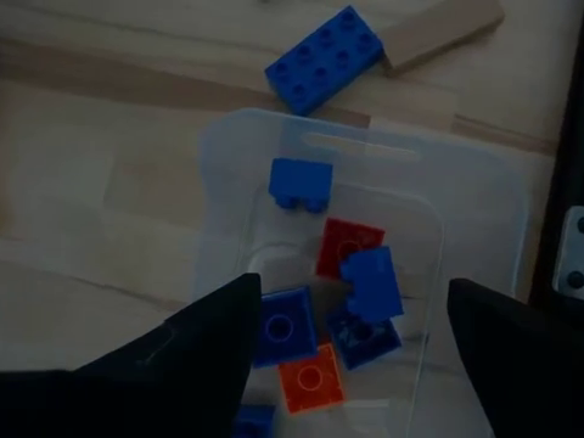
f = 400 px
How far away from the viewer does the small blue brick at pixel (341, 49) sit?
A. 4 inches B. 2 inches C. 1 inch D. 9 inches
D
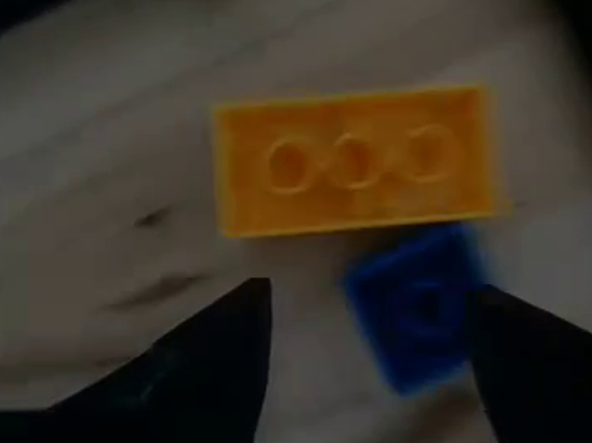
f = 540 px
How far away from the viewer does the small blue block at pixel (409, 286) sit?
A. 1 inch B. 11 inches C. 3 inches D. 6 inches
D
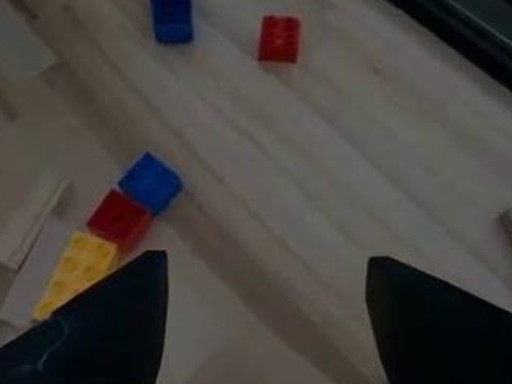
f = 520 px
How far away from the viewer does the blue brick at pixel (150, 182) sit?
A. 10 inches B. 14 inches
B
